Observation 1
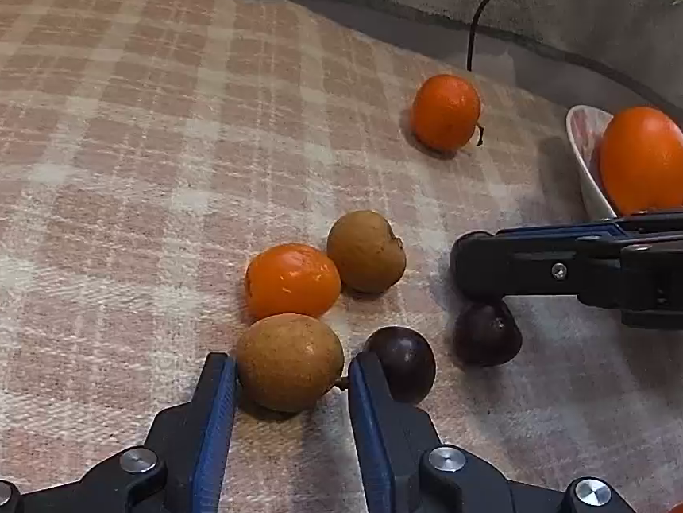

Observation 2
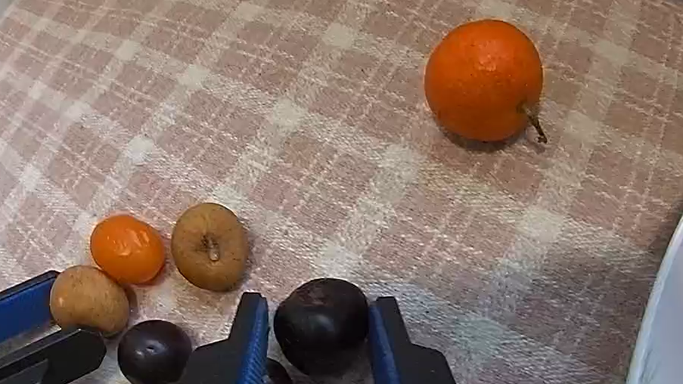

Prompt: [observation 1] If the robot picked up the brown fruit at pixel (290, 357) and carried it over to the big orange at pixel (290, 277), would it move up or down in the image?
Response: up

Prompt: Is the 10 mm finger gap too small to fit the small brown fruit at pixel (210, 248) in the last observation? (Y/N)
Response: Y

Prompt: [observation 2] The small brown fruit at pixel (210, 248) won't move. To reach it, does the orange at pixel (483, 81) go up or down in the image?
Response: down

